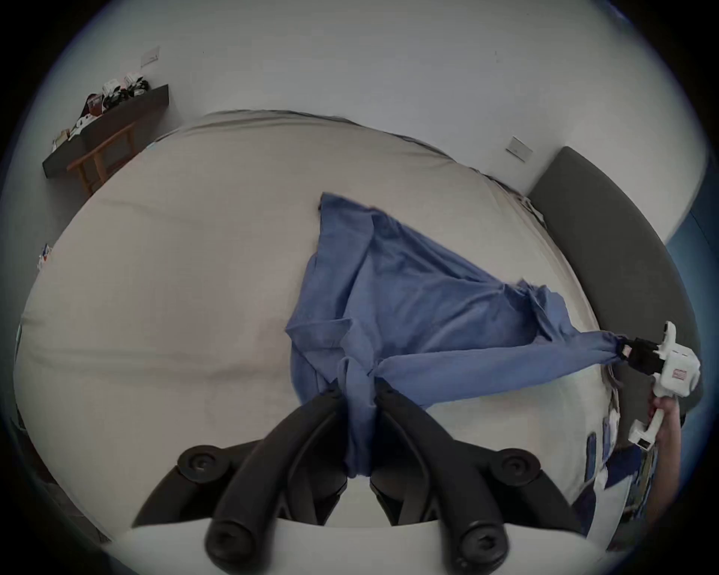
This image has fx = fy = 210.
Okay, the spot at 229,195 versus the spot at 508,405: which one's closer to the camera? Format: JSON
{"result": "spot at 508,405"}
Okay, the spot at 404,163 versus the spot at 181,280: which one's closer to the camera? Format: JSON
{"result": "spot at 181,280"}
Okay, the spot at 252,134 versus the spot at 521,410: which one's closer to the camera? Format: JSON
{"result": "spot at 521,410"}
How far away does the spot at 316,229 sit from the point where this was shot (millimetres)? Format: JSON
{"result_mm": 353}
